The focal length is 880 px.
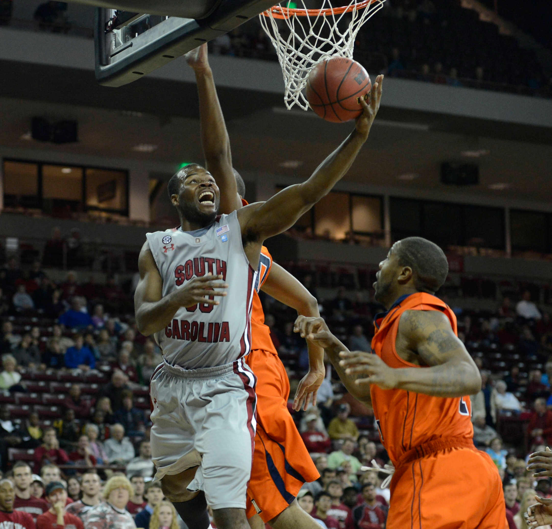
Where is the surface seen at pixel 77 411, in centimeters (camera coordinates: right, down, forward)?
(-273, 202, 1211)

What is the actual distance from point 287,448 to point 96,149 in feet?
60.8

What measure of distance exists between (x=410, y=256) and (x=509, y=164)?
20543 millimetres

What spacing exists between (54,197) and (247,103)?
6496 mm

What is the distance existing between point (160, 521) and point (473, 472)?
18.9ft

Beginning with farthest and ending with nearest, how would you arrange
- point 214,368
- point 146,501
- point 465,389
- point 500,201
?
point 500,201 > point 146,501 > point 214,368 > point 465,389

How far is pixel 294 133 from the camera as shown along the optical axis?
764 inches

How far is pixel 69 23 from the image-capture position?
16734 millimetres

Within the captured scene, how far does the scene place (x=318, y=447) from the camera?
12.1m

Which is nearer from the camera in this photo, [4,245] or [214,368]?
[214,368]

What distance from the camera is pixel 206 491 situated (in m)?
3.79

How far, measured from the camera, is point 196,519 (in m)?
4.23

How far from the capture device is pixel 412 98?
18438 millimetres

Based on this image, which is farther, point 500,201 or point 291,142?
point 500,201

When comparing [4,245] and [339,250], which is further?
[339,250]

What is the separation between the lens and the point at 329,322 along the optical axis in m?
18.2

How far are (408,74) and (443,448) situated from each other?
53.2ft

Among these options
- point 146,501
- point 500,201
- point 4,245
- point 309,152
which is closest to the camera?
point 146,501

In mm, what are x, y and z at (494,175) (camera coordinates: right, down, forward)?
(6025, -2445, 24328)

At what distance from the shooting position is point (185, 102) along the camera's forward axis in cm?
1794

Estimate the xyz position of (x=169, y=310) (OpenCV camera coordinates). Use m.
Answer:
(-0.43, 0.19, 3.56)

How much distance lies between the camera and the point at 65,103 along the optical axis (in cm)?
1808

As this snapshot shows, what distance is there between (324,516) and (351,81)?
6758mm
